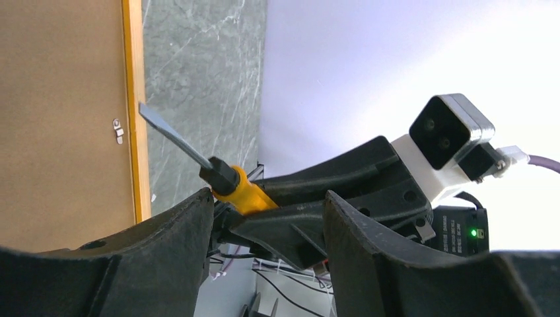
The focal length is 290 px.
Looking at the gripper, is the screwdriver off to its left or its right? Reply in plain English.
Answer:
Left, as far as I can tell.
